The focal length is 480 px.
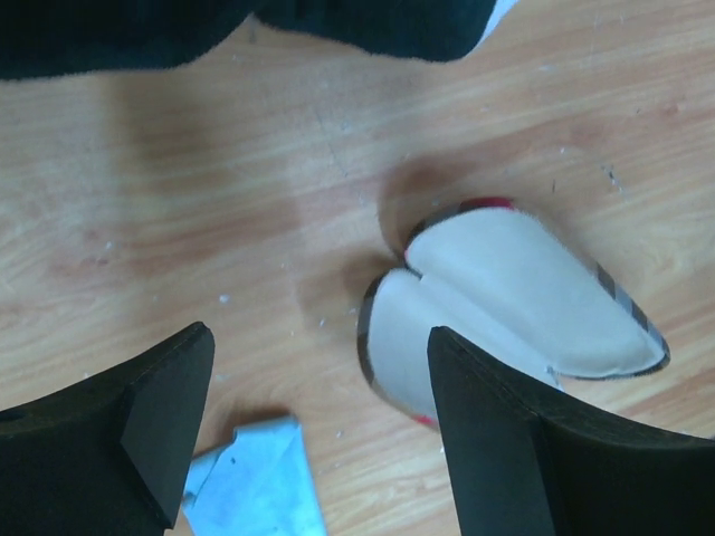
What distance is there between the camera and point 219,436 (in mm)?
231

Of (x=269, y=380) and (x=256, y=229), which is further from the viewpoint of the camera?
(x=269, y=380)

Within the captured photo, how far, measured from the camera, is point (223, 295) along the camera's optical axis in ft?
0.671

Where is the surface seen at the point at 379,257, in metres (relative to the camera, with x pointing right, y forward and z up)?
(0.010, 0.224, 0.005)

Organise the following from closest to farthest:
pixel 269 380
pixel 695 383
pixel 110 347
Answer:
pixel 110 347, pixel 269 380, pixel 695 383

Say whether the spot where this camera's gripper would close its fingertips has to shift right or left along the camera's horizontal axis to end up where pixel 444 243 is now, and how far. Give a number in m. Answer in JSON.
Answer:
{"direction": "right", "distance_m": 0.051}

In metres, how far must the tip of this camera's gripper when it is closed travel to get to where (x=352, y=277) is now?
0.077

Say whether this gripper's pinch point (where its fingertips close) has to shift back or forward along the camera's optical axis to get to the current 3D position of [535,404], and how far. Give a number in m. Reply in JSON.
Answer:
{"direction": "back", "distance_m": 0.061}

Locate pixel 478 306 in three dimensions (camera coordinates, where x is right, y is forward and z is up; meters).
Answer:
(0.060, 0.246, -0.019)

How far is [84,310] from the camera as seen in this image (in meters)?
0.186

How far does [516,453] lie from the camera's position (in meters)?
0.085

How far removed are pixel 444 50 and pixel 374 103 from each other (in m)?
0.052

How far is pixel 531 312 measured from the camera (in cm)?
25.2

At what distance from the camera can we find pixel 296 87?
0.184 m

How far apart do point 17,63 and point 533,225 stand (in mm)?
211

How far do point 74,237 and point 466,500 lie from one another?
6.33 inches

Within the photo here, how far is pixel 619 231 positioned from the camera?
10.64 inches

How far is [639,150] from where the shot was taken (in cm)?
25.3

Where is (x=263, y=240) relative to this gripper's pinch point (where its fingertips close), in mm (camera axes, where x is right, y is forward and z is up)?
(-29, 53, 32)

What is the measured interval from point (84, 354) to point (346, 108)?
14.9 centimetres

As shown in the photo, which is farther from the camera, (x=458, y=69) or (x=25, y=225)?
(x=458, y=69)

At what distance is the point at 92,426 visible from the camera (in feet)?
0.229

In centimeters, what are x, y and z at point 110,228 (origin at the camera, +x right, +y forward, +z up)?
(-9.5, 17.9, 1.5)

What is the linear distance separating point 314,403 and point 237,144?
133 mm

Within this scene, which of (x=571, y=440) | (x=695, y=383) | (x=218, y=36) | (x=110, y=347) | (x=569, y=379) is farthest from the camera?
(x=695, y=383)

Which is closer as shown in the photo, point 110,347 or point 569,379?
point 110,347

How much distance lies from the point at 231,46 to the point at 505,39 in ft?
0.374
